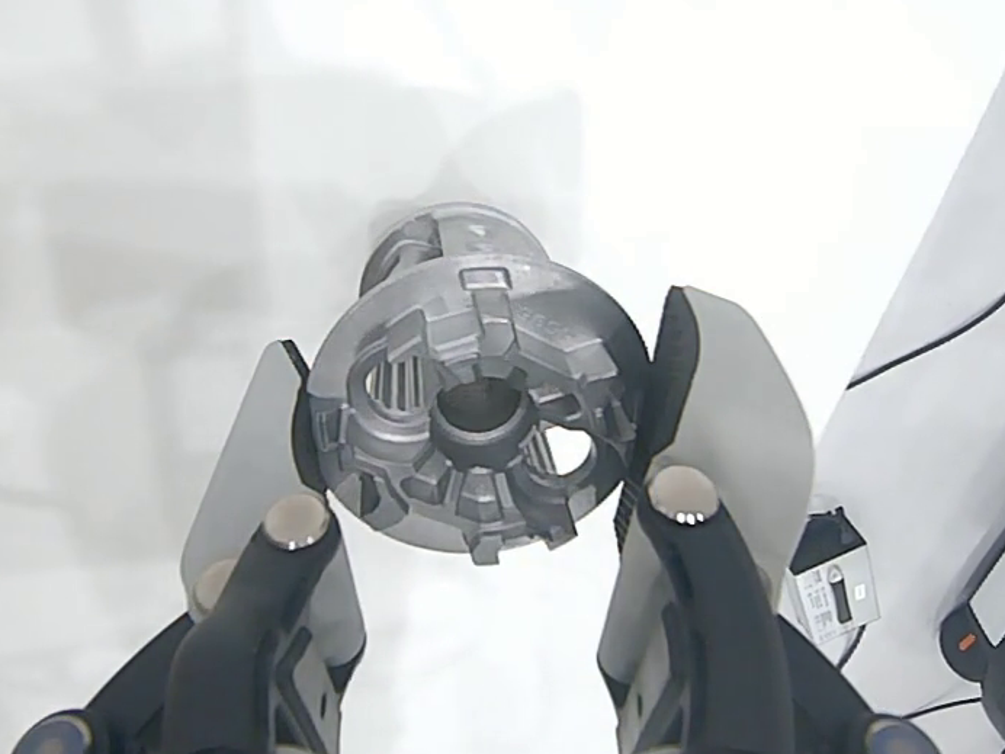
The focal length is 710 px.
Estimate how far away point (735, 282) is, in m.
0.190
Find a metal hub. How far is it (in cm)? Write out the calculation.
Position in the image: (475, 362)
Endpoints: (401, 540), (553, 264)
Size in the image = √((553 - 401)² + (540 - 264)²) = 315 px
Actual size ≈ 4.8 cm
Depth = focal length × actual size / size in the image = 710 × 4.8 / 315 = 10.8 cm
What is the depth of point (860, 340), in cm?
21.0
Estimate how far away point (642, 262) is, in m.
0.182
